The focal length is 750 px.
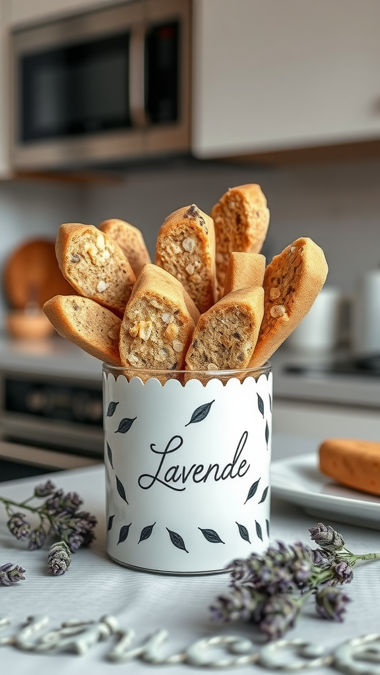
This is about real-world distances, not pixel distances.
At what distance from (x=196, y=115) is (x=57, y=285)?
1044mm

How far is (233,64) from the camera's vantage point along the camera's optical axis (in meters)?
2.01

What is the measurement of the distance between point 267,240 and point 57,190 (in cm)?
103

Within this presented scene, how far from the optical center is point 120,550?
1.89 ft

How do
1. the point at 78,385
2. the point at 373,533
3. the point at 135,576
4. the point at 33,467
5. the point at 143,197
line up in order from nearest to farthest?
1. the point at 135,576
2. the point at 373,533
3. the point at 33,467
4. the point at 78,385
5. the point at 143,197

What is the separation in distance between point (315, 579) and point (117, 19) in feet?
7.00

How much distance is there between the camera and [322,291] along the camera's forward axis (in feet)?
7.11

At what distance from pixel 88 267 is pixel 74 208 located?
8.60 ft

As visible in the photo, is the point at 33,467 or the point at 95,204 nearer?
the point at 33,467

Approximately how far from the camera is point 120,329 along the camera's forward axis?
562mm

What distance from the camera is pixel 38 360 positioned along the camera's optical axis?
212 centimetres

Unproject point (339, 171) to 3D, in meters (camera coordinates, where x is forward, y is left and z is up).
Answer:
(2.29, -0.45, 0.51)

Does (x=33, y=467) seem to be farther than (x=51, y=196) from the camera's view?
No

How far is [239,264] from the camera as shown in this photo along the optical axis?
57 centimetres

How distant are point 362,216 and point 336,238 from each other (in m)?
0.11

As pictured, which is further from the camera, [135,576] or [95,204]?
[95,204]

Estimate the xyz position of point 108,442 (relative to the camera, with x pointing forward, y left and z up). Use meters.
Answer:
(0.59, 0.06, -0.08)

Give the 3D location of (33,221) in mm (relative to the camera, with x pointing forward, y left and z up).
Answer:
(2979, 618, 459)

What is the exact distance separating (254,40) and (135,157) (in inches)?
21.1

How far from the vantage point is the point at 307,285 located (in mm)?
542

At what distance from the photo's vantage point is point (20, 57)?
8.40 ft

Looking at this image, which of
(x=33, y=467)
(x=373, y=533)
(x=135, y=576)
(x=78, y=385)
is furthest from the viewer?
(x=78, y=385)

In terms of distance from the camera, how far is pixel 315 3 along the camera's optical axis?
72.4 inches
